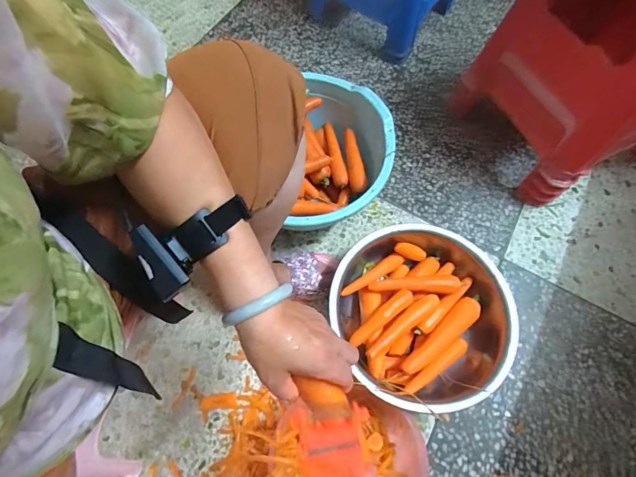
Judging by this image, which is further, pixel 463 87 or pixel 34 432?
pixel 463 87

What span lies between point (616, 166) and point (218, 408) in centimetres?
113.4

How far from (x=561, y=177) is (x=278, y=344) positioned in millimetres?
779

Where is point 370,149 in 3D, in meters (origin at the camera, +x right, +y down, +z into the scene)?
(0.117, -0.199, 0.802)

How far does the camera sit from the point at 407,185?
2.889 feet

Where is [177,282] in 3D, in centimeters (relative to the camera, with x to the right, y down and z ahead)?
(-12.5, 3.9, 32.0)

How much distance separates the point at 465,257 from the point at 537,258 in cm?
21.6

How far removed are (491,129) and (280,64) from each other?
74.8 cm

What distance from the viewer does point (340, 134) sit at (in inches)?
32.82

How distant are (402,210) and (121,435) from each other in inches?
28.82

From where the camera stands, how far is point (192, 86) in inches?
14.22

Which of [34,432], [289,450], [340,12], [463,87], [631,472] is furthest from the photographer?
[340,12]

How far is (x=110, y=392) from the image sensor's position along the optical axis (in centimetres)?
35.8

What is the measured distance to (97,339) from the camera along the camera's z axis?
34.4 centimetres

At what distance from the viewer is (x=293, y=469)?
583mm

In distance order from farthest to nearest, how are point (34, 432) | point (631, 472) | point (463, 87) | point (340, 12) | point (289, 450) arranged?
point (340, 12) → point (463, 87) → point (631, 472) → point (289, 450) → point (34, 432)

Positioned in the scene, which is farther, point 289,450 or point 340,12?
point 340,12

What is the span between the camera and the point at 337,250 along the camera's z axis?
81.0cm

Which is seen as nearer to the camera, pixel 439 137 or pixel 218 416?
pixel 218 416

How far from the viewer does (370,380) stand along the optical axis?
0.623 meters

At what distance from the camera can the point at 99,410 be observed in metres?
0.349

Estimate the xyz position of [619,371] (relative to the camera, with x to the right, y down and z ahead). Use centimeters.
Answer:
(61.3, 27.1, 72.8)

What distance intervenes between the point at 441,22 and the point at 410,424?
1.114 m
